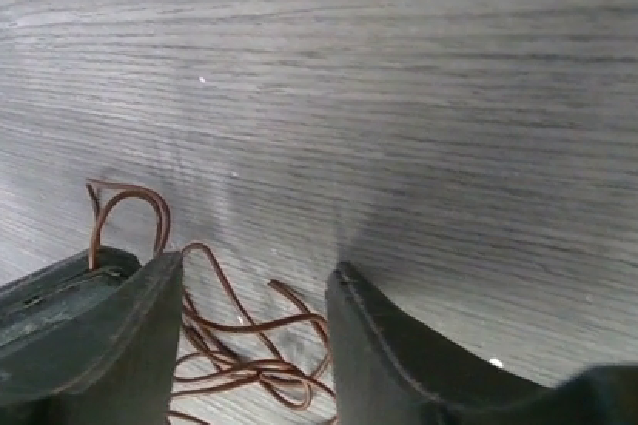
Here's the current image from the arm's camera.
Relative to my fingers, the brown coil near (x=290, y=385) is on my right.
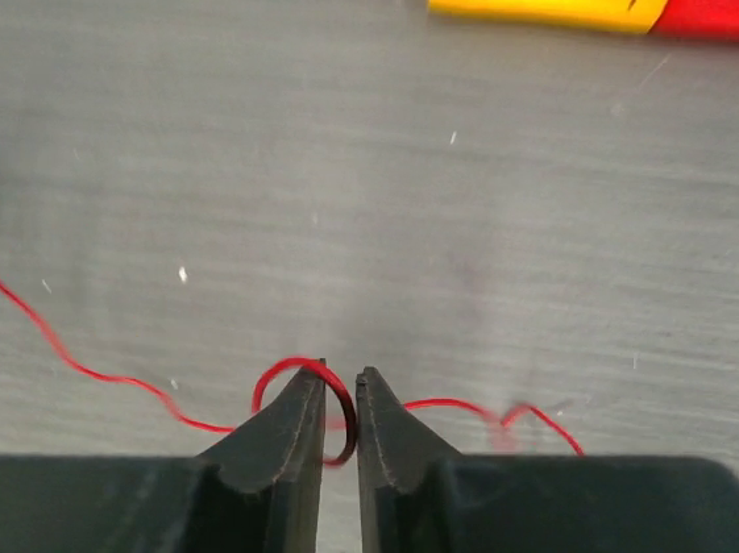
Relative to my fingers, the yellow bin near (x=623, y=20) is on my right.
